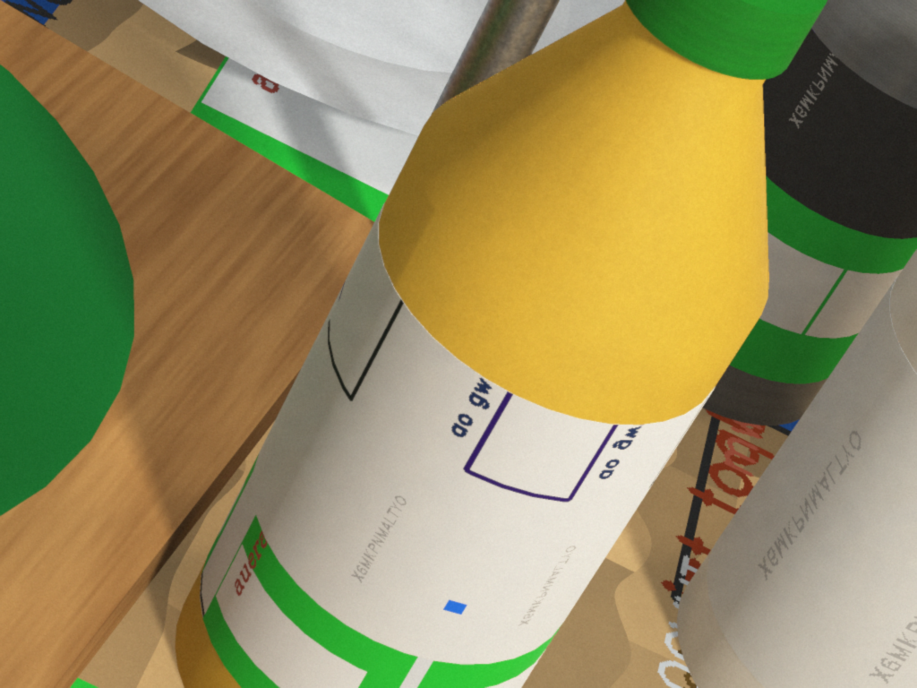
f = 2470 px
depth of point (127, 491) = 0.48 m.
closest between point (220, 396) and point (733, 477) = Point (220, 396).
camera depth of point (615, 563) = 0.55 m.
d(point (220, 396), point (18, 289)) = 0.05 m.
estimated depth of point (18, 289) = 0.50 m.
